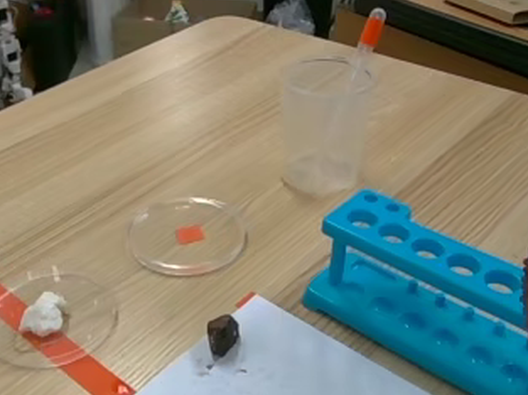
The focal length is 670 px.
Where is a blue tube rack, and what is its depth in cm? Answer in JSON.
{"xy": [414, 304], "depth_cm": 42.2}
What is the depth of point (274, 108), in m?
0.681
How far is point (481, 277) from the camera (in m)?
0.362
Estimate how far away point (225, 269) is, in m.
0.490
